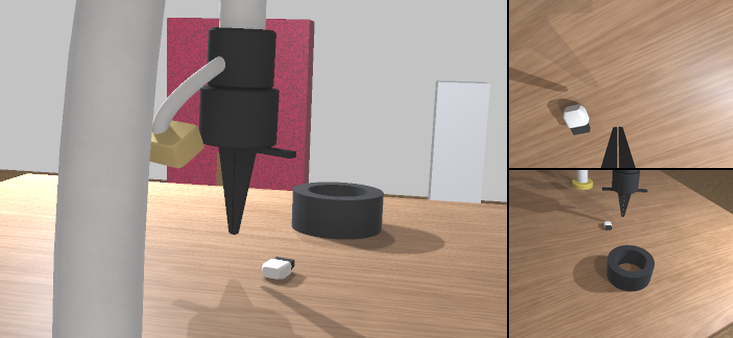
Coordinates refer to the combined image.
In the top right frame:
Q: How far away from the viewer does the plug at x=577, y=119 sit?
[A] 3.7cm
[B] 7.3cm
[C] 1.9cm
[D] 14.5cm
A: [D] 14.5cm
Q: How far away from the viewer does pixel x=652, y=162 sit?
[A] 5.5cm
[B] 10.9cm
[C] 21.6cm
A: [C] 21.6cm
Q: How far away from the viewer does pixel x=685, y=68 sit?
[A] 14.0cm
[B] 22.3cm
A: [A] 14.0cm
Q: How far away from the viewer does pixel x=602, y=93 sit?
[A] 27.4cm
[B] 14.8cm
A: [B] 14.8cm
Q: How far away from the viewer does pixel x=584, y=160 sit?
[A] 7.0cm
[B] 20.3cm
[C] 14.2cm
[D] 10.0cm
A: [B] 20.3cm
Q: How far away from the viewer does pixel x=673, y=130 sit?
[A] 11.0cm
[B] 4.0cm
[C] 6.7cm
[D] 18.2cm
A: [D] 18.2cm
